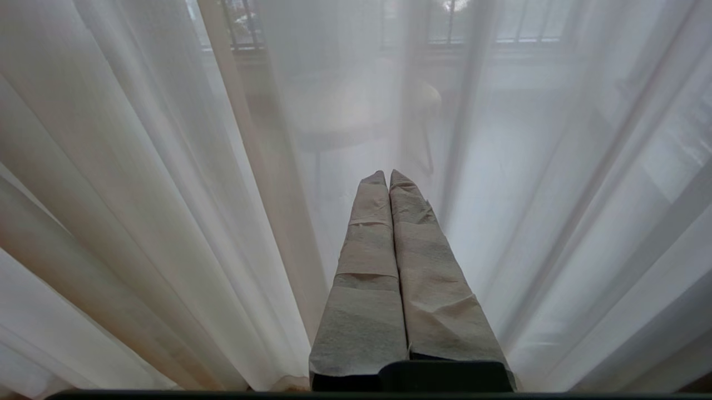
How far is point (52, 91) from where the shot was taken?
366 millimetres

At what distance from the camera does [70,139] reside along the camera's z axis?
1.285ft

